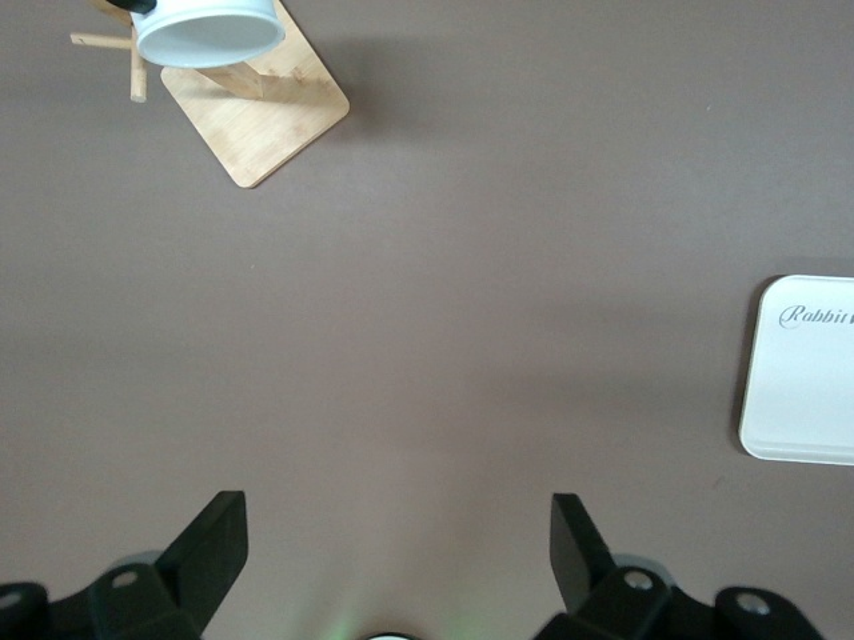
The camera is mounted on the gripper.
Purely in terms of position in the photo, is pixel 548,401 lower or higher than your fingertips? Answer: higher
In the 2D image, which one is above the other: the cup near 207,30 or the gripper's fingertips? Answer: the cup near 207,30
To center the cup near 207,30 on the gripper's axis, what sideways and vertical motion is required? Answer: 13.3 centimeters left and 23.6 centimeters up
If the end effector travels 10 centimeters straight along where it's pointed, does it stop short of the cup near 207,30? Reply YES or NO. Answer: YES
